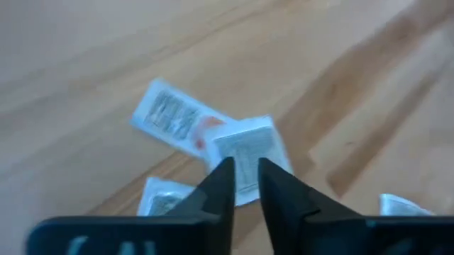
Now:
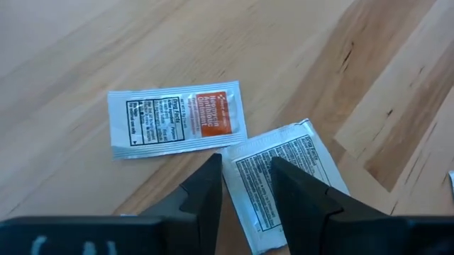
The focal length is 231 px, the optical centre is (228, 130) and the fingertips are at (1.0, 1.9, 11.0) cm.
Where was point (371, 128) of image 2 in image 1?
[334, 151]
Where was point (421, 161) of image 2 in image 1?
[362, 184]
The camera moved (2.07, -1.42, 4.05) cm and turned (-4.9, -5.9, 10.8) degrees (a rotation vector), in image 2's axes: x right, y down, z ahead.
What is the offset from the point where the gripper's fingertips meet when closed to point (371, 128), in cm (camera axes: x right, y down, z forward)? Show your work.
Match in image 1: (334, 151)
Lens distortion: small
With the camera's turn undone = (334, 151) rotated by (4.9, 5.9, -10.8) degrees = (364, 108)
Parallax in y = 108 - 128 = -20 px
Pixels from centre = 108 - 130 = -22 px
Depth = (focal length * move down - pixels from centre * move ahead) / parallax = (231 * (-1.42) - (-22) * 4.05) / (-20) = (-328.02 - (-89.1)) / (-20) = -238.92 / (-20) = 11.9 cm
Right of the camera = (x - centre x) * depth / focal length = (371 - 228) * 11.9 / 231 = 7.4 cm
Down from the camera = (y - centre y) * depth / focal length = (128 - 130) * 11.9 / 231 = -0.1 cm
From the fingertips = (right, down, depth) - fingertips = (7.4, -0.1, 11.9) - (1.0, 1.9, 11.0) = (6.4, -2.0, 0.9) cm
If I closed now, would that point be between the fingertips? no
